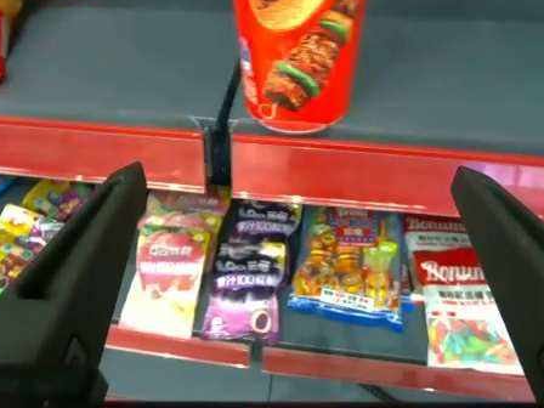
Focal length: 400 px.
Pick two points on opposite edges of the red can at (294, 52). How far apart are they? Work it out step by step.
True span ≈ 6.0 cm
Endpoints: (242, 52), (357, 52)
Span in the image = 357 − 242 = 115 px
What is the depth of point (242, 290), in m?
0.595
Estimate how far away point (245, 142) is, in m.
0.234
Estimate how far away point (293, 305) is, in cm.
57.4
